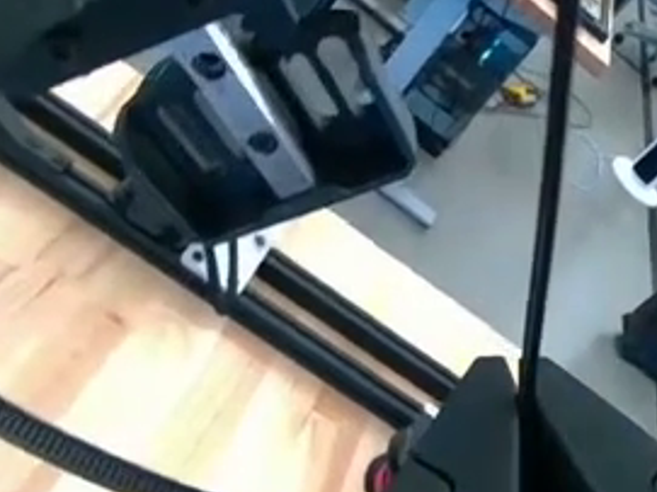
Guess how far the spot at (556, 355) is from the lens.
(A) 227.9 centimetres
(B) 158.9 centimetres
(A) 227.9 centimetres
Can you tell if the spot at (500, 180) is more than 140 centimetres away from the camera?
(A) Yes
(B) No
(A) Yes
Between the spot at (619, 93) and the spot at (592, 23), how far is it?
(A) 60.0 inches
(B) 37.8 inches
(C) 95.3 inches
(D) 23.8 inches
(C) 95.3 inches
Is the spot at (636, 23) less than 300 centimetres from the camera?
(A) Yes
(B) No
(B) No
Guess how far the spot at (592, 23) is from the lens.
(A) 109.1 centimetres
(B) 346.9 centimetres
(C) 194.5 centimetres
(C) 194.5 centimetres
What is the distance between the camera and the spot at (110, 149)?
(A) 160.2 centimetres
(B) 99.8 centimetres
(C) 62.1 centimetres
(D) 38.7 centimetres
(C) 62.1 centimetres
